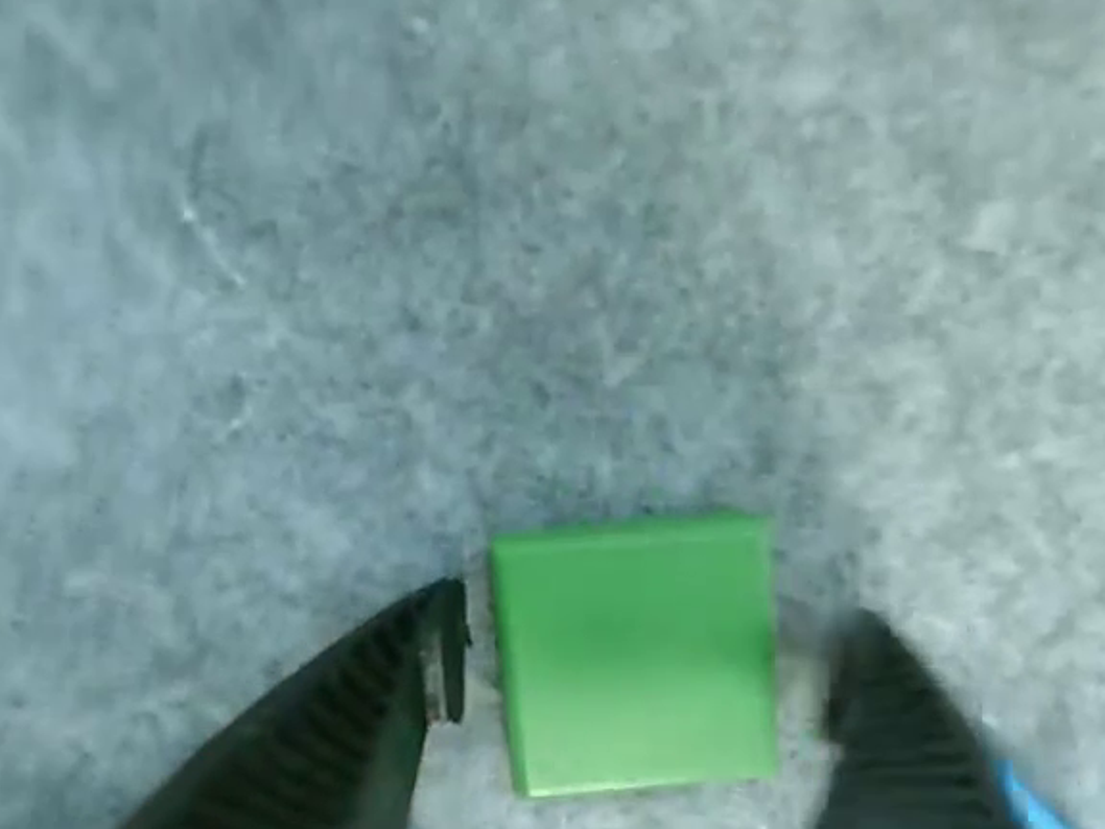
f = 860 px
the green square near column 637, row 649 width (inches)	1.3
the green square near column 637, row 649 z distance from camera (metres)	0.108
